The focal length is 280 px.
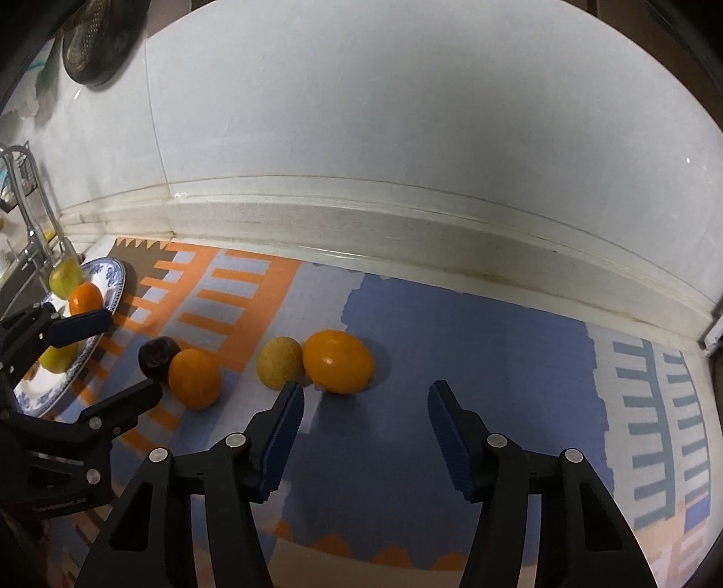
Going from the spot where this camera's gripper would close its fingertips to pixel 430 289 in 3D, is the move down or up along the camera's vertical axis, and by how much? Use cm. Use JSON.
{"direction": "up", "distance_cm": 5.3}

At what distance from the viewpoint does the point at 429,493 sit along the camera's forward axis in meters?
0.110

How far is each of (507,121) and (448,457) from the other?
19.9cm

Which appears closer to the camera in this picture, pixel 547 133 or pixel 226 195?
pixel 547 133

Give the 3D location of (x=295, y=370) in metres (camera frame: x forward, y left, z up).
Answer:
(0.136, 0.035, -0.030)

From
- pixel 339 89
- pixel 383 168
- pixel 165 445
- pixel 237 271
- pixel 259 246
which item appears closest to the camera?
pixel 165 445

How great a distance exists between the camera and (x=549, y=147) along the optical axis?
140 millimetres

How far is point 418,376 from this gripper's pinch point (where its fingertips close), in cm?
3.9

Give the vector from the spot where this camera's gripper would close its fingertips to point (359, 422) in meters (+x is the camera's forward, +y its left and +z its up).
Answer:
(0.007, 0.004, -0.021)

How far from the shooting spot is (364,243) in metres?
0.224

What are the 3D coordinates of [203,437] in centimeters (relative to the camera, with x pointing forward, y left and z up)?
(12.3, 8.9, -6.9)

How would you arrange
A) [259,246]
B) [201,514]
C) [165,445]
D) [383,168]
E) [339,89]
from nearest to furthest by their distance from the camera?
1. [201,514]
2. [165,445]
3. [339,89]
4. [383,168]
5. [259,246]

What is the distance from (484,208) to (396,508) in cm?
20.5

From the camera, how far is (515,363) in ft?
0.525

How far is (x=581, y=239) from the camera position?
0.580 ft

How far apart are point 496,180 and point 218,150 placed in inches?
9.37

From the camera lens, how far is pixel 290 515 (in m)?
0.101

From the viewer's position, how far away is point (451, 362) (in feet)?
0.529

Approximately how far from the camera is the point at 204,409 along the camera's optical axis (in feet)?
0.441

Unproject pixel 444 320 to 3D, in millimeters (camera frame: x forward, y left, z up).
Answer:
(182, -53, -6)

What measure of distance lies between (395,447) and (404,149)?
0.627 ft

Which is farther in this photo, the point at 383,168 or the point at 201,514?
the point at 383,168

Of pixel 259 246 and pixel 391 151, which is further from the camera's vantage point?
pixel 259 246

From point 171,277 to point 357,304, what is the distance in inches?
7.01

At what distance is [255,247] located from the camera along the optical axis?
238 millimetres

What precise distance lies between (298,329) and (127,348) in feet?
0.473

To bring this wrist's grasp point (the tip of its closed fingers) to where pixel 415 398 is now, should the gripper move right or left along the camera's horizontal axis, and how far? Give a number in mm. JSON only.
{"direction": "right", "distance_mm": 26}
